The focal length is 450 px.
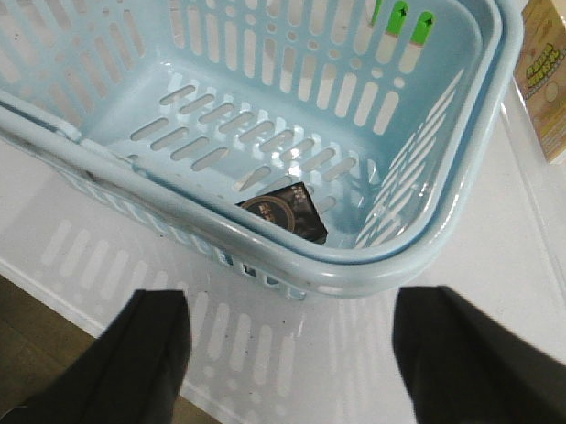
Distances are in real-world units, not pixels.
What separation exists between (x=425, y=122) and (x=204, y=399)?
0.850ft

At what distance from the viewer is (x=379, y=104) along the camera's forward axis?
38.0 centimetres

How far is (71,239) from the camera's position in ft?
1.252

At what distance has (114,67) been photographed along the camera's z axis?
403 mm

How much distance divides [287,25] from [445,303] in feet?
1.013

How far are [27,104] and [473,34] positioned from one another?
252mm

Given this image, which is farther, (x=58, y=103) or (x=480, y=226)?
(x=480, y=226)

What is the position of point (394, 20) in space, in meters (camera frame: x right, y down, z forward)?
(0.078, -0.134, 0.315)

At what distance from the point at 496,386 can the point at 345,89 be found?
1.096 ft

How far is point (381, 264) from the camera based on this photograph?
0.189 meters

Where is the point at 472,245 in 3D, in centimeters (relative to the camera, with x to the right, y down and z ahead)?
(16.7, 3.0, 40.1)

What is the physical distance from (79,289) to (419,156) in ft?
0.917

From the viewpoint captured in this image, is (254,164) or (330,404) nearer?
(330,404)

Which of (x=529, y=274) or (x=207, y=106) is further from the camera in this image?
(x=207, y=106)

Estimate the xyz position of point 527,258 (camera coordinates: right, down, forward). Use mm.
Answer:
(214, 41, 399)

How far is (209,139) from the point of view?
1.386 feet

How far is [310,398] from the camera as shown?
342mm

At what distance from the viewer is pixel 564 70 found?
405mm

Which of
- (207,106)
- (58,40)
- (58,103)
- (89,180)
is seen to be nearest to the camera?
(89,180)

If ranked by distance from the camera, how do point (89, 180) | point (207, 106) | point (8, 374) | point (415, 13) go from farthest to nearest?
point (8, 374) → point (207, 106) → point (415, 13) → point (89, 180)

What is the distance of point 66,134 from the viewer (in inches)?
8.30

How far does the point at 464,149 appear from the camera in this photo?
219mm

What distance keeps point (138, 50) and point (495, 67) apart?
0.314 metres
